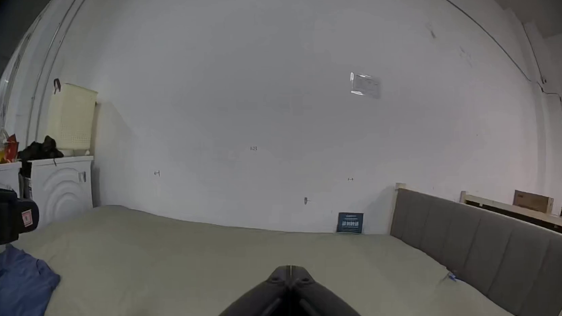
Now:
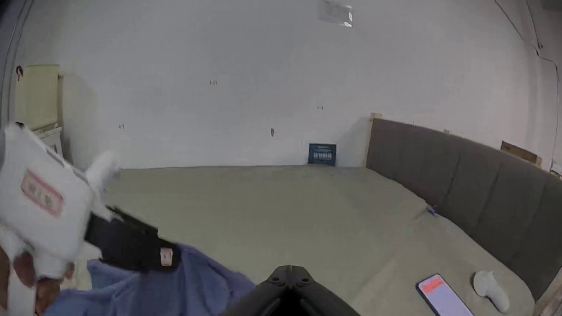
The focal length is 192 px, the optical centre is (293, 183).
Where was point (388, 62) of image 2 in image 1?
[410, 132]
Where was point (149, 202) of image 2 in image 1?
[192, 262]
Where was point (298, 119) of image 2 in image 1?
[329, 189]
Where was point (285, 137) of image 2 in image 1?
[317, 205]
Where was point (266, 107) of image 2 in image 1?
[301, 177]
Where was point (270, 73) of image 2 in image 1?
[306, 145]
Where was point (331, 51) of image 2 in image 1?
[361, 124]
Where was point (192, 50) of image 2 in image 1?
[234, 114]
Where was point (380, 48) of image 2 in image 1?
[404, 119]
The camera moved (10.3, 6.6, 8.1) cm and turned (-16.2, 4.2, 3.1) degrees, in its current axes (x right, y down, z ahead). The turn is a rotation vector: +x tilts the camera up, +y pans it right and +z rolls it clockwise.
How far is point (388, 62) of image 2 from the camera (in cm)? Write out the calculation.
Same point in image 1: (410, 132)
Lens distortion: too large to triangulate
Depth ≈ 100.2 cm
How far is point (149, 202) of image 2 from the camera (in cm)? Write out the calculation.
Same point in image 1: (192, 262)
Lens distortion: too large to triangulate
Depth ≈ 56.1 cm
